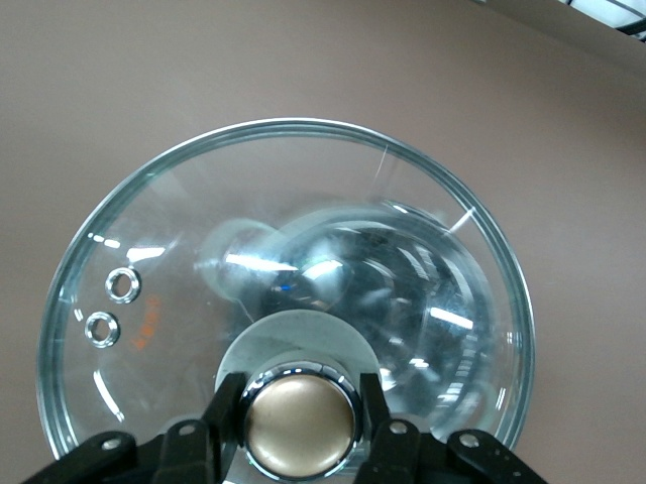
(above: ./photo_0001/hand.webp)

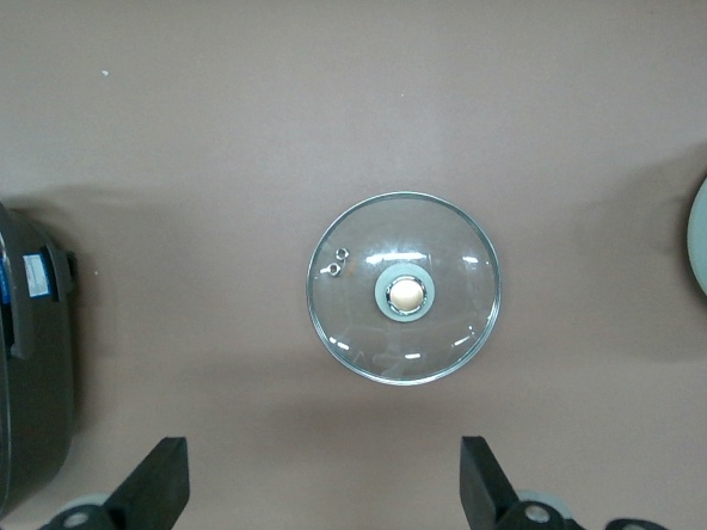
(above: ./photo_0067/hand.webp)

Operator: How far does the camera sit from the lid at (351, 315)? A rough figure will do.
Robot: 576 millimeters.
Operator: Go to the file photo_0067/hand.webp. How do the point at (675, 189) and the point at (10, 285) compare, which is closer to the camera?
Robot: The point at (10, 285).
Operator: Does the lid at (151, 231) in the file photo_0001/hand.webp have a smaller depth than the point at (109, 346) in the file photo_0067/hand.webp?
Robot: Yes.
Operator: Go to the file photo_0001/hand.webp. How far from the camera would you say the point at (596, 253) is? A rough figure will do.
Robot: 506 millimeters.
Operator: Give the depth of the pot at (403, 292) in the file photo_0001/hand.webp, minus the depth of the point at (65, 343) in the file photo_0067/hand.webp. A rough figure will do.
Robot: -307 millimeters.
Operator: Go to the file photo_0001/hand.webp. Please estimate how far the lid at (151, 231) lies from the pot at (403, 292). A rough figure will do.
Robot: 138 millimeters.
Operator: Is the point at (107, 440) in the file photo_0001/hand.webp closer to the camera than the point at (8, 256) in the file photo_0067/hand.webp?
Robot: Yes.
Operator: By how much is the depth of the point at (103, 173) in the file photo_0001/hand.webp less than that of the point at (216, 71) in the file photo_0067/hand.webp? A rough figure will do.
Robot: 152 millimeters.
